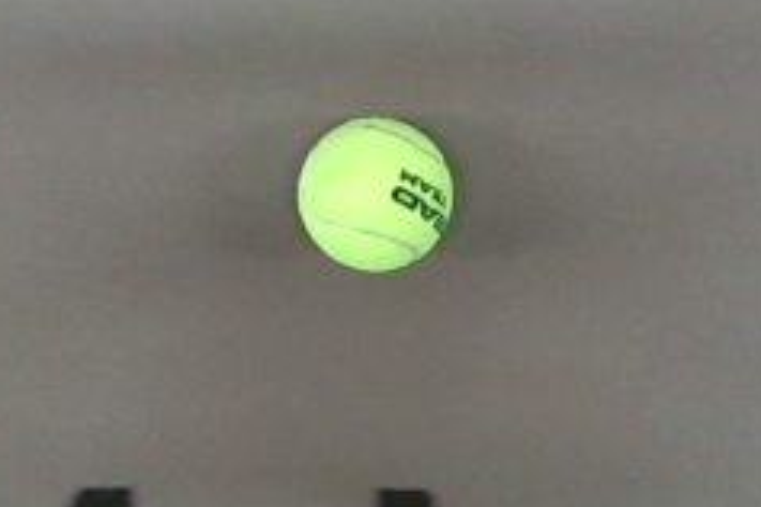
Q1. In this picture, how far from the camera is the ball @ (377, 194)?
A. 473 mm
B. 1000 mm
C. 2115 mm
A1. A

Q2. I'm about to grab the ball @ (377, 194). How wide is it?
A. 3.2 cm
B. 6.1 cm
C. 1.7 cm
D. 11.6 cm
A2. B

